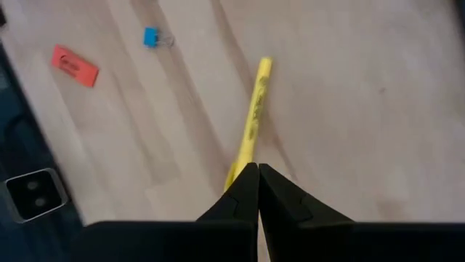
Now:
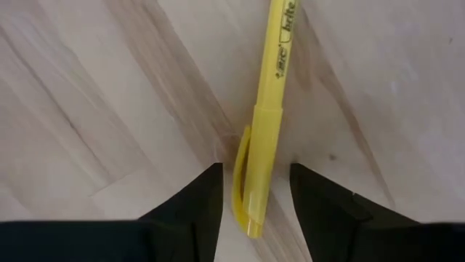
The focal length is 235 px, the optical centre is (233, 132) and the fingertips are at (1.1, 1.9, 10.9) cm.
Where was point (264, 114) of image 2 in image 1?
[242, 155]
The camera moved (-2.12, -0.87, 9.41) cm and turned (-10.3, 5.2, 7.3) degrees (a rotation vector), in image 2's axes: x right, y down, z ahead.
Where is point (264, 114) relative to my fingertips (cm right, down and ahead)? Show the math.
Same point in image 1: (242, 155)
Lens distortion: small
With the camera's turn undone = (242, 155) rotated by (10.3, -5.2, -7.3) degrees = (221, 113)
Disparity in x = 221 − 264 = -43 px
Pixels from centre = 221 − 233 = -12 px
Depth = (focal length × move right − pixels from centre × move ahead) / disparity = (235 × (-2.12) − (-12) × 9.41) / (-43) = (-498.2 − (-112.92)) / (-43) = -385.28 / (-43) = 9.0 cm
Right of the camera = (x − centre x) × depth / focal length = (264 − 233) × 9.0 / 235 = 1.2 cm
Down from the camera = (y − centre y) × depth / focal length = (114 − 132) × 9.0 / 235 = -0.7 cm
Offset = (right, down, depth) − fingertips = (1.2, -0.7, 9.0) − (1.1, 1.9, 10.9) = (0.1, -2.6, -1.9) cm
Between the fingers? no
